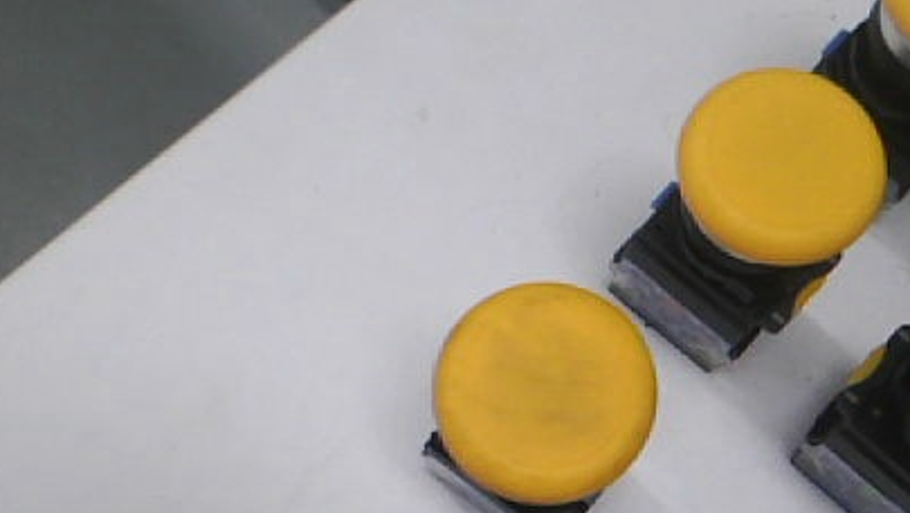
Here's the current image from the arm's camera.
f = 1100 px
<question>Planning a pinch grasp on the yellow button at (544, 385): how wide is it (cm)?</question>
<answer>3.7 centimetres</answer>
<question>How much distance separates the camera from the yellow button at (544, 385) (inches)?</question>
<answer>7.2 inches</answer>
